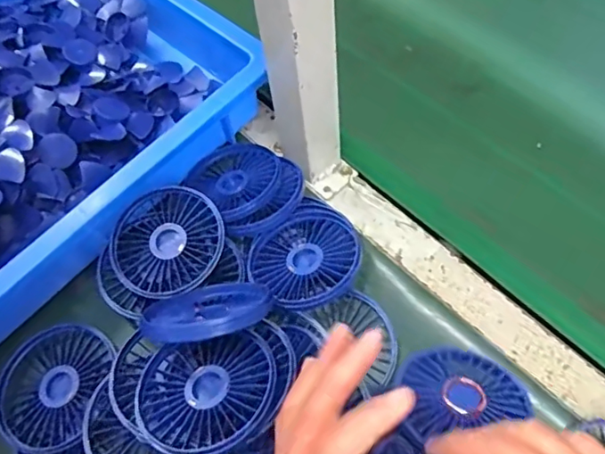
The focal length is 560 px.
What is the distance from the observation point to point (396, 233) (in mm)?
477

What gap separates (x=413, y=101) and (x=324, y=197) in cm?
12.4

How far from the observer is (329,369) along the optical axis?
1.010 feet

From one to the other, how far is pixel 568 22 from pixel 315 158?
39.2 centimetres

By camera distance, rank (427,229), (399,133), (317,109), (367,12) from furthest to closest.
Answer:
(367,12) → (399,133) → (427,229) → (317,109)

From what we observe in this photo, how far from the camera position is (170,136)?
17.50 inches

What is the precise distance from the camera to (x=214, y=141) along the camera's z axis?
49.8 centimetres

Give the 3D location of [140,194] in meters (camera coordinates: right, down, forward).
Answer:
(-0.130, -0.027, 0.453)

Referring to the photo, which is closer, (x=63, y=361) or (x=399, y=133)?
(x=63, y=361)

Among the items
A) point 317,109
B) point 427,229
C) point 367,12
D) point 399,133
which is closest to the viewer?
point 317,109

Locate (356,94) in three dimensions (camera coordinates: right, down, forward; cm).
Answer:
(5.1, -12.4, 51.3)

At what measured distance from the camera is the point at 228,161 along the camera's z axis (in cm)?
51.0

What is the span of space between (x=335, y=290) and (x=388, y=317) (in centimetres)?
5.8

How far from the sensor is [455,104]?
512mm

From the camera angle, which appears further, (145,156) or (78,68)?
(78,68)

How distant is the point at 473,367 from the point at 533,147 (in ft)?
0.73

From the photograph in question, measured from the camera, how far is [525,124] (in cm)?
50.8

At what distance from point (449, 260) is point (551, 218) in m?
0.14

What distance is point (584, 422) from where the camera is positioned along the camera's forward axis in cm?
39.2

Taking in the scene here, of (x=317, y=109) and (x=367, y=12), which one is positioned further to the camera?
(x=367, y=12)

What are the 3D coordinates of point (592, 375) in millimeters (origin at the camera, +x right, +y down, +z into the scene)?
(208, 104, 417)

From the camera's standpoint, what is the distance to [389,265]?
45.8 cm

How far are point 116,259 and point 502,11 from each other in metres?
0.53
